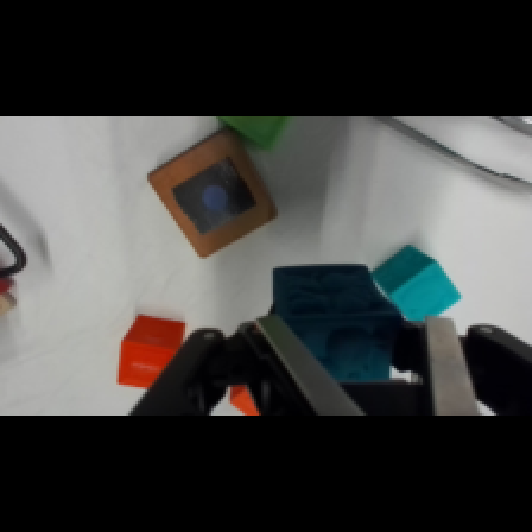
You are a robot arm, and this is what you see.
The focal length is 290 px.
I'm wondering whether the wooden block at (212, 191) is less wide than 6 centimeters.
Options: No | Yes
No
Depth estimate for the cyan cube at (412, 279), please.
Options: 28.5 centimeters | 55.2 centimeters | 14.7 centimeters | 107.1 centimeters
28.5 centimeters
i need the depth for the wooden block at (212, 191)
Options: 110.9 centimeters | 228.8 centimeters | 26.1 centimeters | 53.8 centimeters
26.1 centimeters
